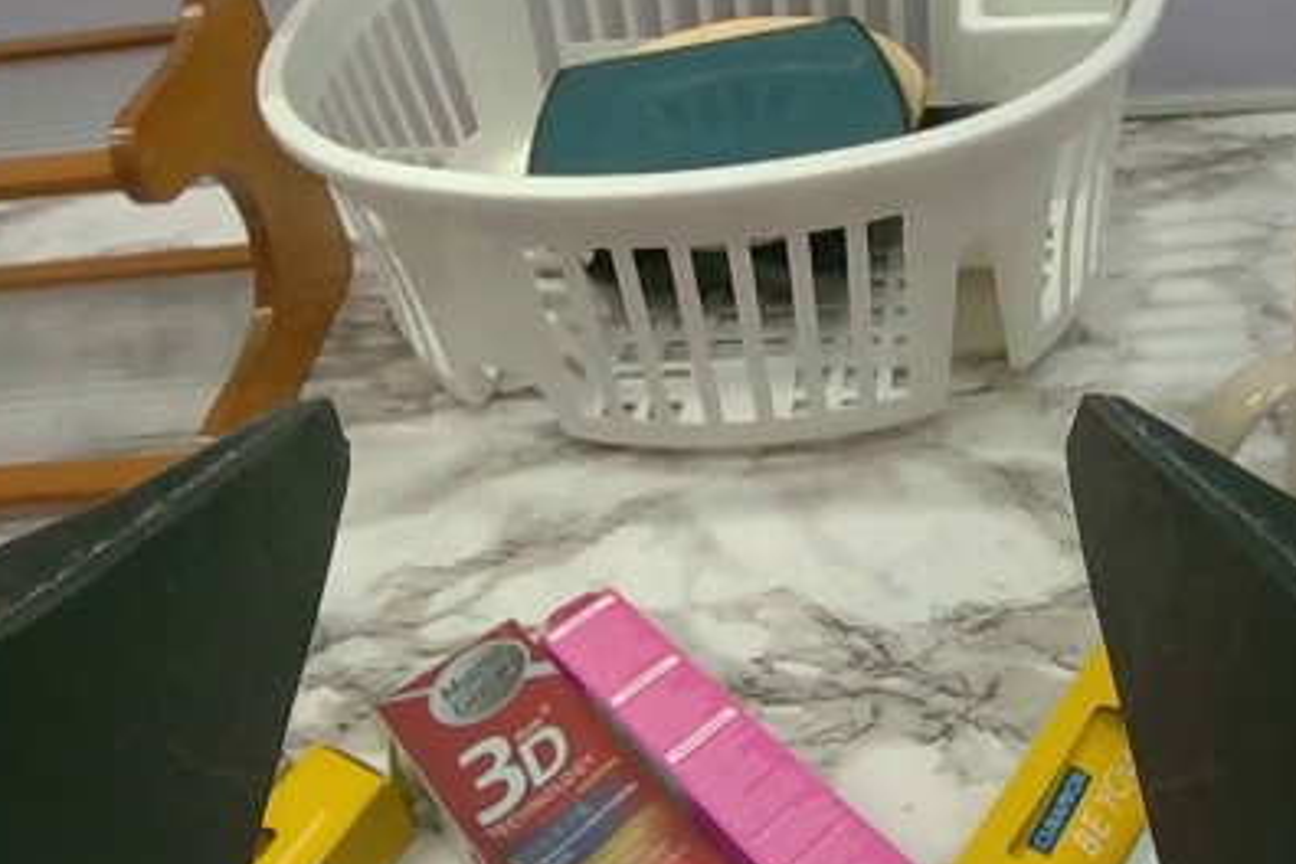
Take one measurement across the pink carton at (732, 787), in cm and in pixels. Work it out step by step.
True size ≈ 3.3 cm
Opposite edges: (701, 815), (781, 744)
Size in pixels = √((781 - 701)² + (815 - 744)²) = 107 px
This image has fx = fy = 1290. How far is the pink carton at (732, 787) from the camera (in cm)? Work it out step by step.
Depth = focal length · true size / size in pixels = 1290 · 3.3 / 107 = 39.8 cm
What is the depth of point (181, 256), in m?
0.71
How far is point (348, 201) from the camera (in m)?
0.52
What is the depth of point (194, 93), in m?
0.56
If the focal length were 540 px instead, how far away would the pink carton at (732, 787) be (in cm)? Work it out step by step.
Depth = focal length · true size / size in pixels = 540 · 3.3 / 107 = 16.7 cm
